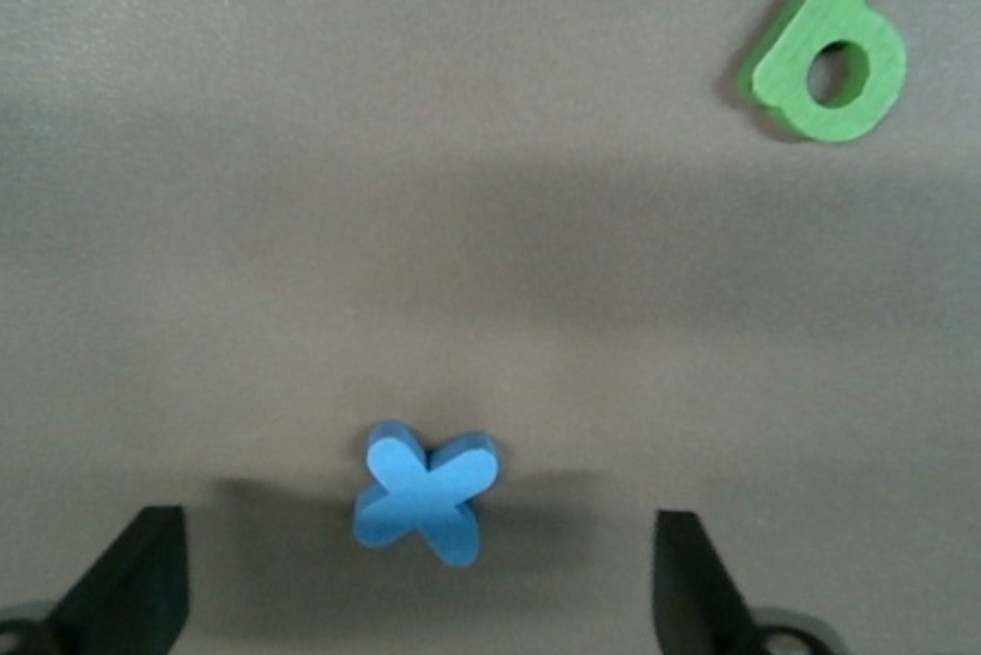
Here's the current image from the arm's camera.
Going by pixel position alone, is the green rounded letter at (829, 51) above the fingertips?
yes
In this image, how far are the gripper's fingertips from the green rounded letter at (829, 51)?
12.3 cm
